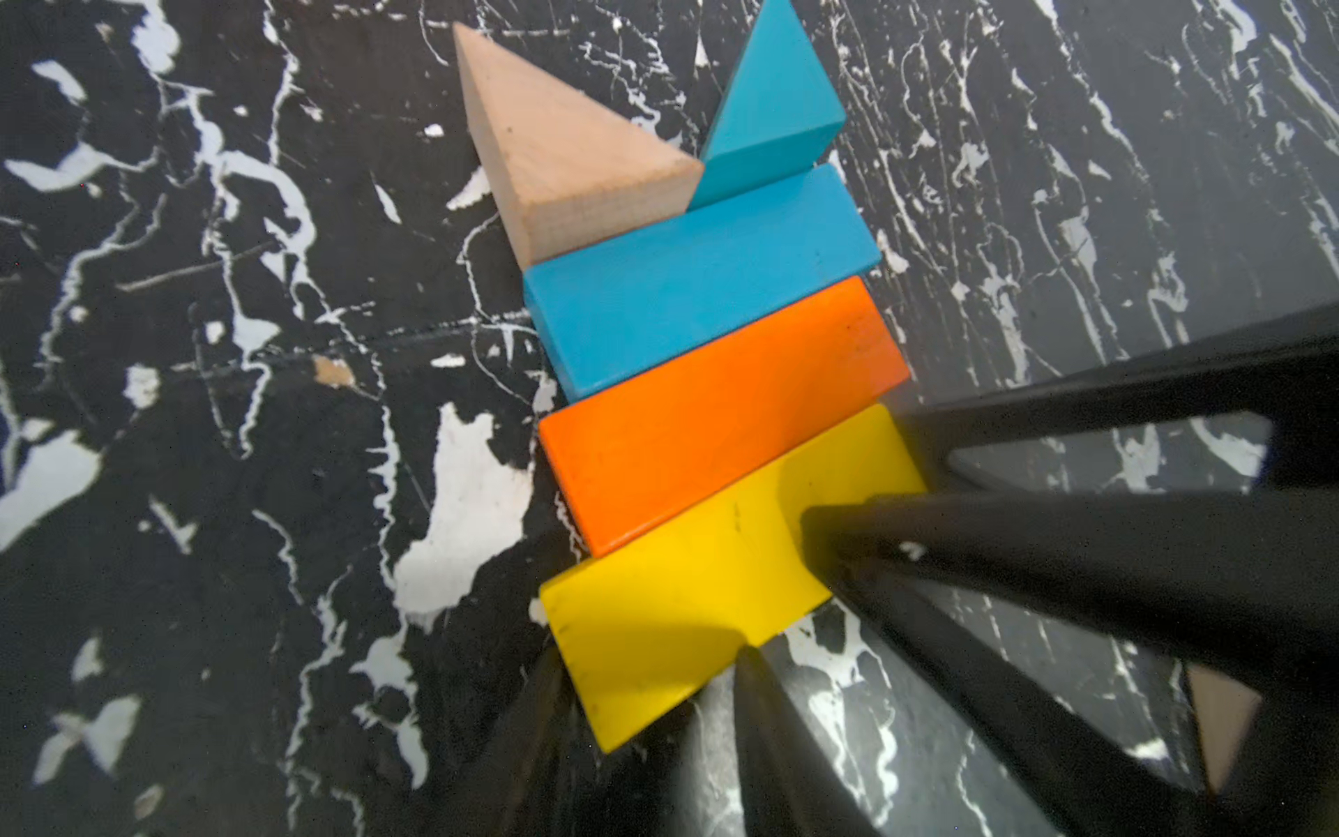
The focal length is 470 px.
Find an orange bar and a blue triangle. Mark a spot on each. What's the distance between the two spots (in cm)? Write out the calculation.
Orange bar: pixel (648, 446), depth ≈ 8.5 cm
Blue triangle: pixel (778, 117), depth ≈ 9.2 cm
Difference across the image ≈ 6.5 cm
Depth difference = 9.2 − 8.5 = 0.7 cm
Distance = √(difference across the image² + depth difference²) = √(6.5² + 0.7²) = 6.5 cm
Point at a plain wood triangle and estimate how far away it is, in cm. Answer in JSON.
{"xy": [588, 178], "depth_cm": 8.0}
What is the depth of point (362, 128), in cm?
11.4
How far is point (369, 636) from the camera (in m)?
0.09
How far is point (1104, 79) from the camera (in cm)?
19.0
